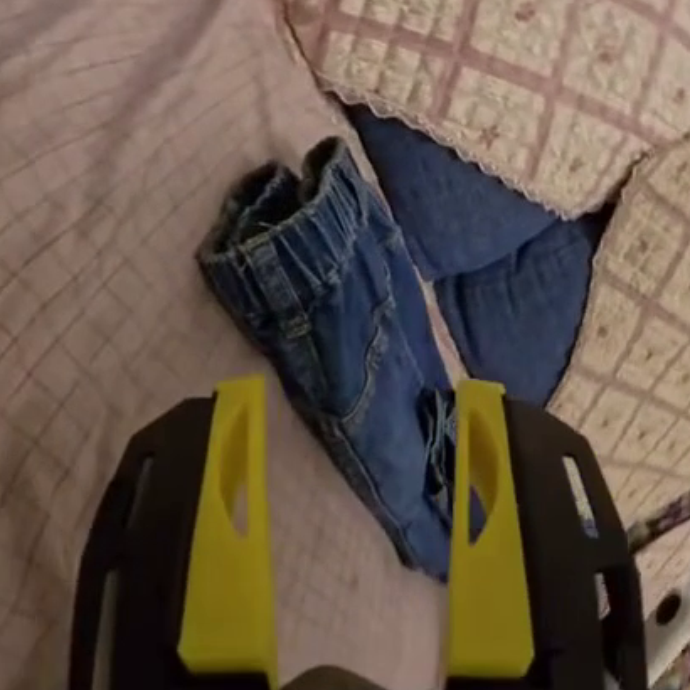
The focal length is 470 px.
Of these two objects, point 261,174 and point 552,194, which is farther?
point 552,194

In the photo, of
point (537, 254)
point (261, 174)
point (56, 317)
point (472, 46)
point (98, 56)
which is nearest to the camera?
point (56, 317)

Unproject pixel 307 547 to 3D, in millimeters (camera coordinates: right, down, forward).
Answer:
(-42, 217, 482)

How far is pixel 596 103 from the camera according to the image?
902 millimetres

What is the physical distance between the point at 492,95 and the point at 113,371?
0.867 metres

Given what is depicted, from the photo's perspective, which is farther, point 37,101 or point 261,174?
point 261,174

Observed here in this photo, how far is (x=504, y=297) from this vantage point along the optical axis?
47.46 inches

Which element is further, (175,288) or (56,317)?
(175,288)

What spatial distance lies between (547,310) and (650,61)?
685 millimetres

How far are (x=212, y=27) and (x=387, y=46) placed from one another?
384mm

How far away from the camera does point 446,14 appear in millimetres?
755

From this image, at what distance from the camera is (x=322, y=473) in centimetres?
54.3

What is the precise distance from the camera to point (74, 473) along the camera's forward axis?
0.277m

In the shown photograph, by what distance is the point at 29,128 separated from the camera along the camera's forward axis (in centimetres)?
28.9

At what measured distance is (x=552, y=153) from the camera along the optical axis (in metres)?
0.947

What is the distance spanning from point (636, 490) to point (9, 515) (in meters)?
2.026

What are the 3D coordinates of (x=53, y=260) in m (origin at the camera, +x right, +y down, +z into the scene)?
(-0.204, -0.062, 0.295)

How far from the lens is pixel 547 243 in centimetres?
117.1

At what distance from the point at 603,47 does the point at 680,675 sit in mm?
3902

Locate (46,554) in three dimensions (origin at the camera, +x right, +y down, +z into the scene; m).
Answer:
(-0.187, 0.125, 0.241)

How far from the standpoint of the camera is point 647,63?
0.856 meters

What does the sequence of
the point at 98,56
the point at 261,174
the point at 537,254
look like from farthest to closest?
the point at 537,254 > the point at 261,174 > the point at 98,56

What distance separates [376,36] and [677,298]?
111.6cm
